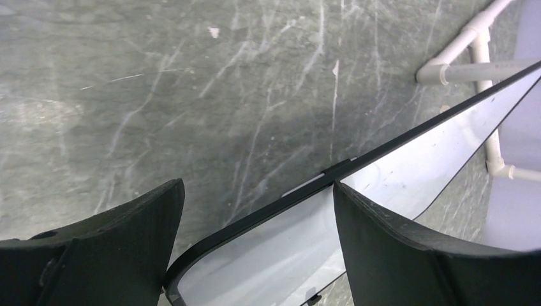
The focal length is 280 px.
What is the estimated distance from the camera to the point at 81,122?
23.8 cm

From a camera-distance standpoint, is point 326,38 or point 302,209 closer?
point 302,209

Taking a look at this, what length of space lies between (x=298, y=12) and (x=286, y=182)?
21.4cm

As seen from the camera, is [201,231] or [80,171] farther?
[201,231]

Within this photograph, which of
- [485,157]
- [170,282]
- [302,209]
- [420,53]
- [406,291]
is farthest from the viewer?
[485,157]

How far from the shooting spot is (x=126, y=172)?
262 mm

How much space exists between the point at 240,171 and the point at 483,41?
0.552 m

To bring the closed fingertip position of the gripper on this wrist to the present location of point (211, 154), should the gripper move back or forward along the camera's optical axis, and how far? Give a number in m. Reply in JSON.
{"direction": "forward", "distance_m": 0.155}

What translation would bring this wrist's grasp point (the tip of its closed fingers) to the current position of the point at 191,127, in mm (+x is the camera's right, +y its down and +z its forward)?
(-76, -46, 139)

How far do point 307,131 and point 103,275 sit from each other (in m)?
0.315

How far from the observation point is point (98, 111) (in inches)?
9.59

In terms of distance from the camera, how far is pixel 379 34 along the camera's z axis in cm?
41.8

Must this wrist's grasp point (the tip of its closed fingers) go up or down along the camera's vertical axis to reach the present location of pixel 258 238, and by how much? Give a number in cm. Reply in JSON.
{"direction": "down", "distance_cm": 2.6}

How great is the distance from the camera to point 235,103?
12.23 inches

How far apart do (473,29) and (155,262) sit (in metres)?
0.651

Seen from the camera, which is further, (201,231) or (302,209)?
(201,231)

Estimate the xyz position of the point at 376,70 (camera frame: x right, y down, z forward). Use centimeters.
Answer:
(16.5, -13.1, 42.5)

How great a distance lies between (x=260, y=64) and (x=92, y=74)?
0.170 m

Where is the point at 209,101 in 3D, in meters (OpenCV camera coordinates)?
(-0.065, -0.057, 0.295)

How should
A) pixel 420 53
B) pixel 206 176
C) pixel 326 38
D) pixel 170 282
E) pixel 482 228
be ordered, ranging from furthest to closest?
pixel 482 228 → pixel 420 53 → pixel 326 38 → pixel 206 176 → pixel 170 282

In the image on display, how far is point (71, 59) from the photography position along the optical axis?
228 mm

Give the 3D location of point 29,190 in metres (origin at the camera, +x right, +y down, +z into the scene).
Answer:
(-0.200, 0.030, 0.226)

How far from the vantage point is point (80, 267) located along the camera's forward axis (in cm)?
6.9

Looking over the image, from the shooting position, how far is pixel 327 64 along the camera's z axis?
373 millimetres

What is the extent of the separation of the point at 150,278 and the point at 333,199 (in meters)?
0.097

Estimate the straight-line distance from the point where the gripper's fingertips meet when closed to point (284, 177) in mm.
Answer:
215

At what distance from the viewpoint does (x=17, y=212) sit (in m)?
0.224
